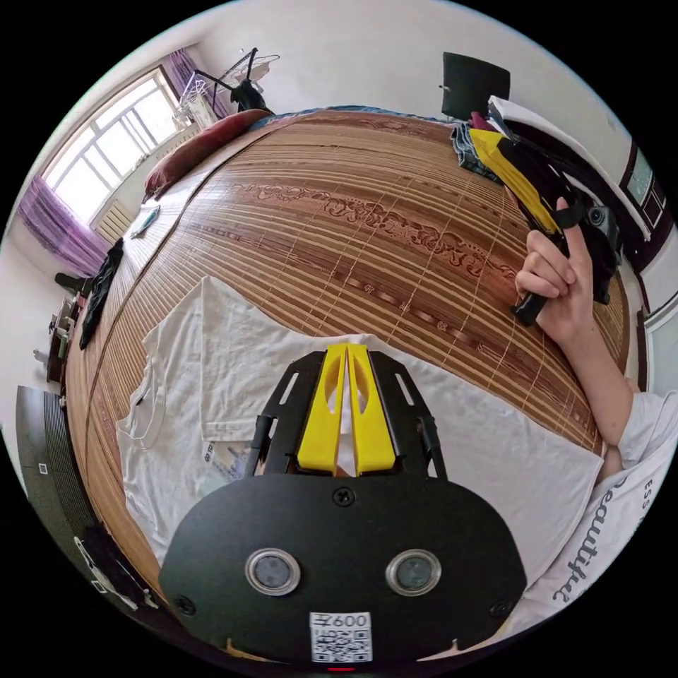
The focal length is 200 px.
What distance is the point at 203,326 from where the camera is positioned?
0.272 metres

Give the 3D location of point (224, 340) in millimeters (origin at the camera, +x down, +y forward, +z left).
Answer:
(-9, 261, 171)

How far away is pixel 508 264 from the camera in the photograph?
0.202 metres

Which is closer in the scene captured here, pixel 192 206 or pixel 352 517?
pixel 352 517

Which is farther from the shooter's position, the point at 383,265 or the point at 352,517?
the point at 383,265

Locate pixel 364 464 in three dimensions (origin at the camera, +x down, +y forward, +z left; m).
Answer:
(0.040, 0.062, -0.008)

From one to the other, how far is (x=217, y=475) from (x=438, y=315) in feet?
1.190

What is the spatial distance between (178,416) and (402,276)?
388 millimetres

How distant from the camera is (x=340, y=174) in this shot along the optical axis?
0.885 feet

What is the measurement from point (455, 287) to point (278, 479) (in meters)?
0.253

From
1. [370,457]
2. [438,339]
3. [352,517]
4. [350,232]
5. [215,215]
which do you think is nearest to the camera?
[352,517]

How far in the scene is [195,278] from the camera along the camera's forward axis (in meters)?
0.315

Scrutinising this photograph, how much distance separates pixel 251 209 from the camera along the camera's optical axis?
30.3 centimetres

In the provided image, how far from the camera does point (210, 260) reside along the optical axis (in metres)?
0.315

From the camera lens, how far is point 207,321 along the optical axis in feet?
0.895

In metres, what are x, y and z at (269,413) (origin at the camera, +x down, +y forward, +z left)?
(0.028, 0.078, 0.030)

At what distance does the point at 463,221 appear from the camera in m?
0.217

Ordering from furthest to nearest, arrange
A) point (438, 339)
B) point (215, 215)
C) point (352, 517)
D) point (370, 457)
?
1. point (215, 215)
2. point (438, 339)
3. point (370, 457)
4. point (352, 517)

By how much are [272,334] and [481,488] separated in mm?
322

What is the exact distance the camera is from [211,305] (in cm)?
27.8

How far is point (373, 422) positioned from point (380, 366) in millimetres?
34

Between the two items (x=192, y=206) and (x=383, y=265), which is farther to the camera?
(x=192, y=206)

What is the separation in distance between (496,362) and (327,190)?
35.2 centimetres
